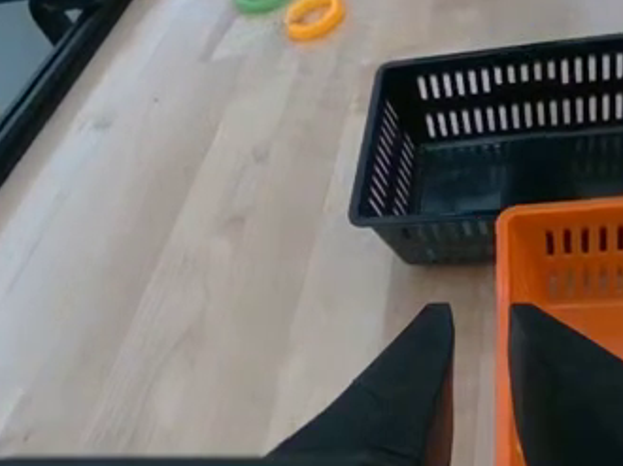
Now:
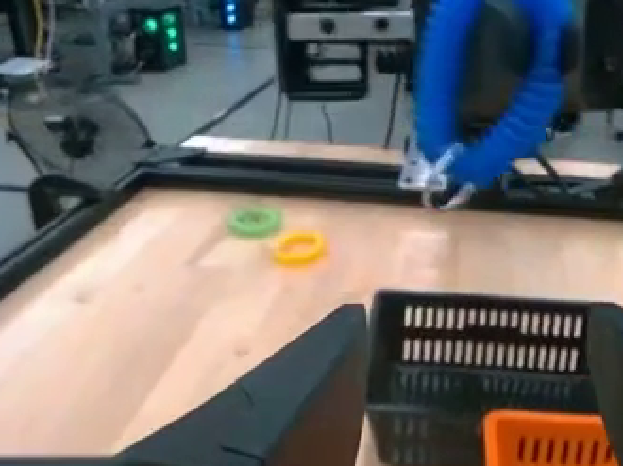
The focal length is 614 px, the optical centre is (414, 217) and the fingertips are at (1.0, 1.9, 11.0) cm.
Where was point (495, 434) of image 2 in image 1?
[509, 237]
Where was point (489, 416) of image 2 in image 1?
[503, 215]
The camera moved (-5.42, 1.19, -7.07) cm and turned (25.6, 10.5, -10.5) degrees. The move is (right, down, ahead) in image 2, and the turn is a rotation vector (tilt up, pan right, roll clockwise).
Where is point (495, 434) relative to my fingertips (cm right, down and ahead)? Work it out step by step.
Same point in image 1: (509, 237)
Lens distortion: small
With the camera's turn undone = (509, 237) rotated by (-25.6, -10.5, 10.5) degrees = (366, 542)
Shift in x = 366 - 495 = -129 px
Pixels from centre = 366 - 414 = -48 px
Depth = (focal length * move right - pixels from centre * move ahead) / shift = (614 * (-5.42) - (-48) * (-7.07)) / (-129) = (-3327.88 - 339.36) / (-129) = -3667.24 / (-129) = 28.4 cm
Right of the camera = (x - centre x) * depth / focal length = (495 - 414) * 28.4 / 614 = 3.7 cm
Down from the camera = (y - centre y) * depth / focal length = (434 - 217) * 28.4 / 614 = 10.0 cm
From the fingertips = (right, down, depth) - fingertips = (3.7, 10.0, 28.4) - (1.0, 1.9, 11.0) = (2.7, 8.1, 17.4) cm
Between the fingers? no
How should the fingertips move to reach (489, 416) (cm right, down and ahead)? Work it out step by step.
Same point in image 1: (503, 215)
Lens distortion: small
With the camera's turn undone = (503, 215) rotated by (-25.6, -10.5, 10.5) degrees = (363, 514)
Shift in x = 363 - 489 = -126 px
Pixels from centre = 363 - 414 = -51 px
Depth = (focal length * move right - pixels from centre * move ahead) / shift = (614 * (-5.42) - (-51) * (-7.07)) / (-126) = (-3327.88 - 360.57) / (-126) = -3688.45 / (-126) = 29.3 cm
Right of the camera = (x - centre x) * depth / focal length = (489 - 414) * 29.3 / 614 = 3.6 cm
Down from the camera = (y - centre y) * depth / focal length = (416 - 217) * 29.3 / 614 = 9.5 cm
From the fingertips = (right, down, depth) - fingertips = (3.6, 9.5, 29.3) - (1.0, 1.9, 11.0) = (2.6, 7.6, 18.3) cm
Between the fingers? no
